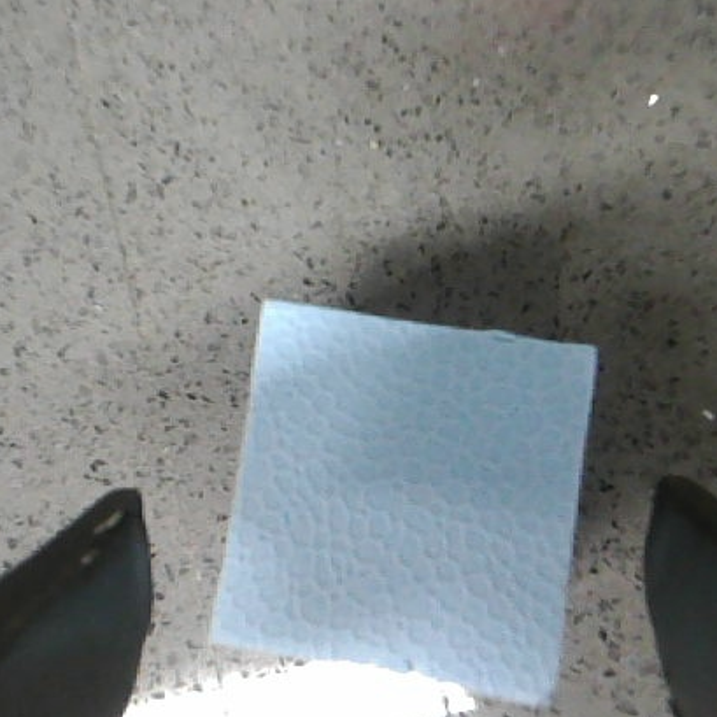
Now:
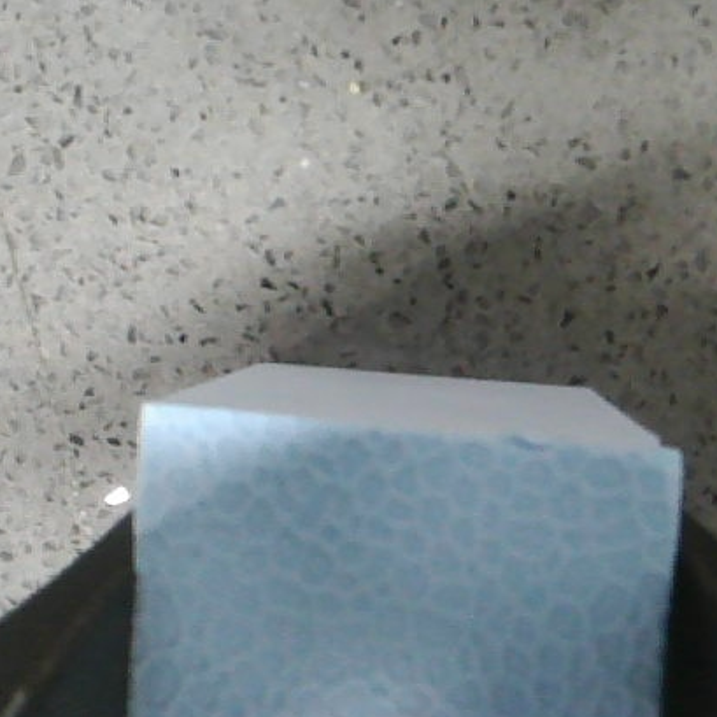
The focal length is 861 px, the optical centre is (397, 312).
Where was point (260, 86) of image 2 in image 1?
[307, 143]
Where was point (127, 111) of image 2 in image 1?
[211, 159]
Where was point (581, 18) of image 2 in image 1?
[534, 98]
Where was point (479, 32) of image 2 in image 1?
[462, 107]
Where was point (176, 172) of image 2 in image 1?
[244, 202]
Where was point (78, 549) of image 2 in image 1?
[160, 477]
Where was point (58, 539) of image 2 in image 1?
[146, 468]
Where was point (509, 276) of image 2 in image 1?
[483, 277]
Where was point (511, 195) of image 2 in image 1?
[484, 220]
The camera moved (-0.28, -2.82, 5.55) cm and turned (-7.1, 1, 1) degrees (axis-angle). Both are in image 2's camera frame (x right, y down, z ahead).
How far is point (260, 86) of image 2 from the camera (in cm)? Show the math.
Match in image 1: (307, 143)
Lens distortion: small
Without the rotation = (307, 143) rotated by (7.1, -1, -1) degrees = (285, 30)
Parallax in y = 30 − 86 = -56 px
Pixels from centre = 30 − 312 = -282 px
Depth = (focal length × move down − pixels from centre × move ahead) / parallax = (861 × (-2.82) − (-282) × 5.55) / (-56) = (-2428.02 − (-1565.1)) / (-56) = -862.92 / (-56) = 15.4 cm
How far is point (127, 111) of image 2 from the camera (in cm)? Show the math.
Match in image 1: (211, 159)
Lens distortion: small
Without the rotation = (211, 159) rotated by (7.1, -1, -1) degrees = (186, 49)
Parallax in y = 49 − 111 = -62 px
Pixels from centre = 49 − 312 = -263 px
Depth = (focal length × move down − pixels from centre × move ahead) / parallax = (861 × (-2.82) − (-263) × 5.55) / (-62) = (-2428.02 − (-1459.65)) / (-62) = -968.37 / (-62) = 15.6 cm
